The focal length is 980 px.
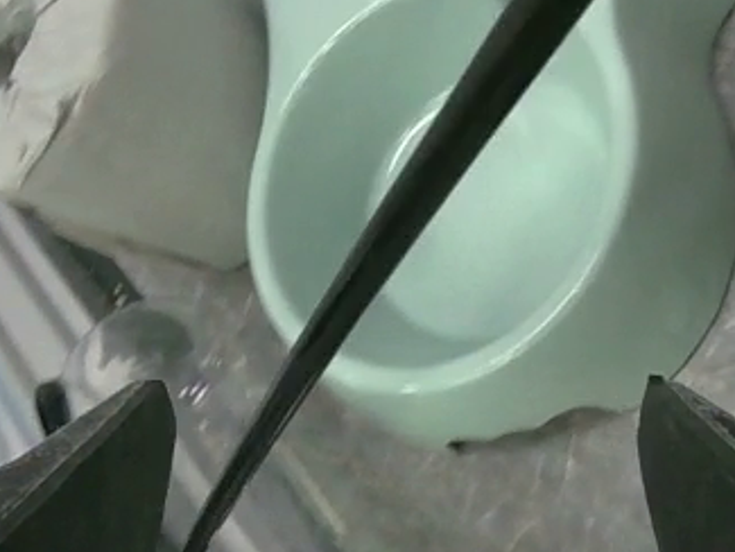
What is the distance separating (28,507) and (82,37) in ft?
0.781

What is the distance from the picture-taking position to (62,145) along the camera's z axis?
309mm

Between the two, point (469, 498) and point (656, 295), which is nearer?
point (656, 295)

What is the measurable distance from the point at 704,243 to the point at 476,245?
0.080m

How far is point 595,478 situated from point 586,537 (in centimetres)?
1.8

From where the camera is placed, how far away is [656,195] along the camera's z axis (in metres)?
0.258

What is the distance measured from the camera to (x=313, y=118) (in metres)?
0.332

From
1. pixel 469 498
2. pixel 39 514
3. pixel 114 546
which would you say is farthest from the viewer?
pixel 469 498

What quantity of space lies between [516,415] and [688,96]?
105mm

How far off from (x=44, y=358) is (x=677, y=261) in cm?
30.5

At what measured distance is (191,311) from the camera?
1.339 ft

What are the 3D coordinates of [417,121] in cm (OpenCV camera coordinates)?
(1.8, -5.4, 34.2)

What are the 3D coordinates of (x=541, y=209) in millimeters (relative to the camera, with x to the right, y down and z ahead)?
(57, -22, 314)

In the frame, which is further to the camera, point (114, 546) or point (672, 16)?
point (672, 16)

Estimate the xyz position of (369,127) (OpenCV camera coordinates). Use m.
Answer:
(0.002, -0.051, 0.339)

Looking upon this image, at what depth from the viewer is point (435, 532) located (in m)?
0.318

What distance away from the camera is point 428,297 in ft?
1.088

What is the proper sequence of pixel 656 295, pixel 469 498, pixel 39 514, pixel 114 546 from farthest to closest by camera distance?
pixel 469 498
pixel 656 295
pixel 114 546
pixel 39 514

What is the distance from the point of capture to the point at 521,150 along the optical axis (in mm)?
322

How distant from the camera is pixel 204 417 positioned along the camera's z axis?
1.261 feet

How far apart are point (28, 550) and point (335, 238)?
0.807 ft

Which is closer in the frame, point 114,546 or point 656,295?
point 114,546

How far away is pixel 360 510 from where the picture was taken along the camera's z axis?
1.106 ft
